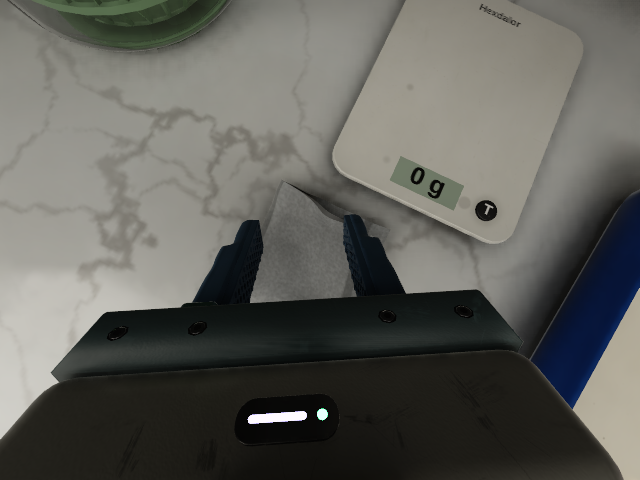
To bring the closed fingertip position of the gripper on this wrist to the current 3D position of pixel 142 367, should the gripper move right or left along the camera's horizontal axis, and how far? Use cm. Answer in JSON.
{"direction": "left", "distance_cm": 3.0}

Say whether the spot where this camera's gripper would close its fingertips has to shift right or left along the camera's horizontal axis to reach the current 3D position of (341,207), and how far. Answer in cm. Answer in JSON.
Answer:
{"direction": "right", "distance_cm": 3.0}

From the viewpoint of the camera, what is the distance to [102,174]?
232 millimetres

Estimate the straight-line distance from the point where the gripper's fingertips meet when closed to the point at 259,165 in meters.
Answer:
0.107

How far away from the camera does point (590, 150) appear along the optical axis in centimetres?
25.3

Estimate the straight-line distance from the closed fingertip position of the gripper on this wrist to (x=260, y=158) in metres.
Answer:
0.111

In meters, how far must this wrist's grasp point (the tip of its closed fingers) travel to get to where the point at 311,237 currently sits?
0.051

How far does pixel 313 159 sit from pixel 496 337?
0.208 meters

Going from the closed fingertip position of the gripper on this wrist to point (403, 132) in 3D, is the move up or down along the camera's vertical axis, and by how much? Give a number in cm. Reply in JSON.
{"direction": "up", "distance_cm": 8.8}

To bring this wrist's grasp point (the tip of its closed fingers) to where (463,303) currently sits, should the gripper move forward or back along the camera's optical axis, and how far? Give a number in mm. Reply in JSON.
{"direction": "back", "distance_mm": 90}

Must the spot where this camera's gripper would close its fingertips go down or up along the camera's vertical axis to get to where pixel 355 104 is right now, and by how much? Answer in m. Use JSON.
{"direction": "up", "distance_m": 0.113}

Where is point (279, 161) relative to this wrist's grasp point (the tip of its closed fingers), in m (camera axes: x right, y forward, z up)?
(-0.026, 0.076, 0.066)

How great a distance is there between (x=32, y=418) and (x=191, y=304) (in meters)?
0.043

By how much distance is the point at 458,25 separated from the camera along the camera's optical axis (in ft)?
0.789

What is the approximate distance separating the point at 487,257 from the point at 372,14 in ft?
0.846

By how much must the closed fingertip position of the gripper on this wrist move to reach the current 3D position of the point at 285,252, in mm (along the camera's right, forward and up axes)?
(-16, 44, -15)

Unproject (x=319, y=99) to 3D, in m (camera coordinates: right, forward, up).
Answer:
(0.000, 0.247, 0.132)

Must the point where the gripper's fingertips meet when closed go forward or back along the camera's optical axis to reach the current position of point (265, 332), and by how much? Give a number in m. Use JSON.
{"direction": "back", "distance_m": 0.096}

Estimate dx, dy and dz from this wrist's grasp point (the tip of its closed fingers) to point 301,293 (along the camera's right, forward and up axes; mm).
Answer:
(-4, 41, -47)

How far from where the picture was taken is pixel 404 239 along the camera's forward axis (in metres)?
0.237
